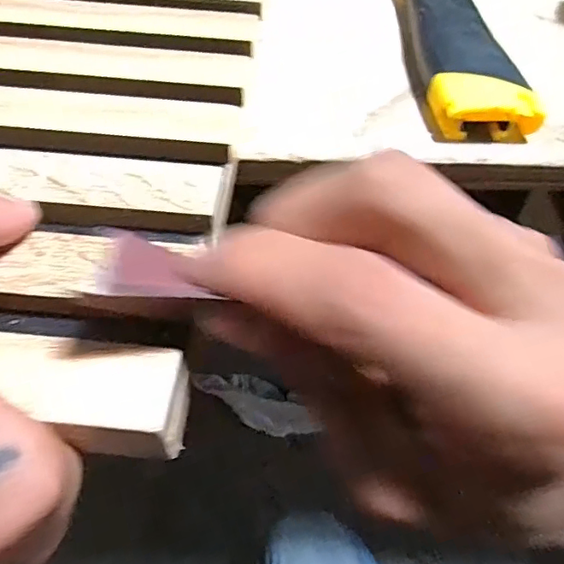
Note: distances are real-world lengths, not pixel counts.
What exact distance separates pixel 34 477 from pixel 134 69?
0.142 meters

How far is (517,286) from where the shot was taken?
0.106m

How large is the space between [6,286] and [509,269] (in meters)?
0.122

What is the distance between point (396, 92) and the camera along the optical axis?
221mm

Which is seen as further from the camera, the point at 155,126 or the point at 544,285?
the point at 155,126

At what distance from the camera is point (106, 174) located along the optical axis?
16.1 cm

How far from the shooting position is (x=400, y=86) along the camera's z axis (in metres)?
0.224

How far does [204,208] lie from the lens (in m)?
0.156

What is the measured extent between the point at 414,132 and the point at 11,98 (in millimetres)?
150

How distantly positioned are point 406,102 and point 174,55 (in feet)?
0.322

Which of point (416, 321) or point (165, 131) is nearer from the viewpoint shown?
point (416, 321)

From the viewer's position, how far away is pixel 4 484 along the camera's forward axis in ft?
0.338

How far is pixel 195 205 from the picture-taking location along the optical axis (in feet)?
0.514

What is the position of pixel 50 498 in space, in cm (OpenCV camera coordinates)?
(-4.6, 4.2, 11.0)

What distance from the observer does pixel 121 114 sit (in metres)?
0.173

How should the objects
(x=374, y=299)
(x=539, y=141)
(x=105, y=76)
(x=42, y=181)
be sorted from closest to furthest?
1. (x=374, y=299)
2. (x=42, y=181)
3. (x=105, y=76)
4. (x=539, y=141)

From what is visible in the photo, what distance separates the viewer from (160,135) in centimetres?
17.1

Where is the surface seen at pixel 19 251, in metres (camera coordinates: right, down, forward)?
(-0.072, -0.009, 0.145)

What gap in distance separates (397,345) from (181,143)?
0.107m

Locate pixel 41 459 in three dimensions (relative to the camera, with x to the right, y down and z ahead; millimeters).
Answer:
(-48, 35, 110)

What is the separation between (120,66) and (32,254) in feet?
0.282

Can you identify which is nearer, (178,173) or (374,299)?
(374,299)

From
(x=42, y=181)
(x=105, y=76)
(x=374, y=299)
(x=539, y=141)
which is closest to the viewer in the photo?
(x=374, y=299)
